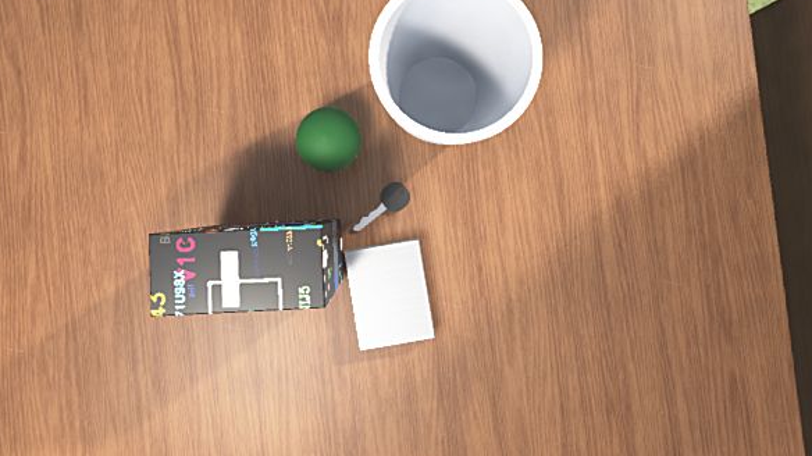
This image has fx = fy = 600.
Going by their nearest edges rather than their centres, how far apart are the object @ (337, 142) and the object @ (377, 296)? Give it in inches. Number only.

2.2

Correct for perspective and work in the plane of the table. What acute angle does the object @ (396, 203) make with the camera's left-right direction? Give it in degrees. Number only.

38

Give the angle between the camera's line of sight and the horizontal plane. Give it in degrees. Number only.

87

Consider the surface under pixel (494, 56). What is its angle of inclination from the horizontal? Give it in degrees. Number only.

84

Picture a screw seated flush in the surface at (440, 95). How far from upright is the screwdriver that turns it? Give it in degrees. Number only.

0

